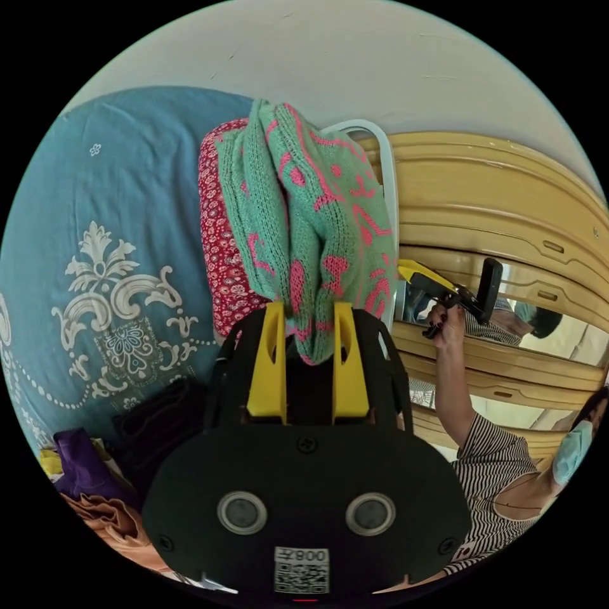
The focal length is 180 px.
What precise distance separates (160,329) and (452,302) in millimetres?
466

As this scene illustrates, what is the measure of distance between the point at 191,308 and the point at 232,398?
0.806 ft

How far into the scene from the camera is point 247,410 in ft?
0.205

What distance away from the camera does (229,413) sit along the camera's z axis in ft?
0.195

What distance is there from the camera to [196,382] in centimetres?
26.5

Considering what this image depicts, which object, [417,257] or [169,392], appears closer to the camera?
[169,392]

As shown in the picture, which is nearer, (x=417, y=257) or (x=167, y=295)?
(x=167, y=295)

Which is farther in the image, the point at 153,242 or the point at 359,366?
the point at 153,242

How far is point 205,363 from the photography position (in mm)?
279

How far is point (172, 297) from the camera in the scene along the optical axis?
224mm

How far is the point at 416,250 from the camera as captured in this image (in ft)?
1.292

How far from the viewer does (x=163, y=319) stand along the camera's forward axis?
0.217m

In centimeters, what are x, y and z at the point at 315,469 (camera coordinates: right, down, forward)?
(0.3, 4.8, 4.0)

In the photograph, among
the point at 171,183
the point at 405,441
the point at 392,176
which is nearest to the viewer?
the point at 405,441

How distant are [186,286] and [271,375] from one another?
24.7 cm

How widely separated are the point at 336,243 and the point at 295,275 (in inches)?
1.25

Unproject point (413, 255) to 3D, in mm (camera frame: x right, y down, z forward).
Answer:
(275, -137, 398)

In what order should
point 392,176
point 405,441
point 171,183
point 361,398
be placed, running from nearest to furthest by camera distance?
1. point 405,441
2. point 361,398
3. point 171,183
4. point 392,176

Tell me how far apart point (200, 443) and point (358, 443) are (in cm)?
5.3

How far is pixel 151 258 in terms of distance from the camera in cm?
18.7

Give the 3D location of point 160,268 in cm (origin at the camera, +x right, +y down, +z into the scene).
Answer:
(-21.1, -6.0, 20.1)

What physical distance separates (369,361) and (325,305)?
0.156 feet

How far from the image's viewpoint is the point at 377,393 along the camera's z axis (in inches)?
2.62
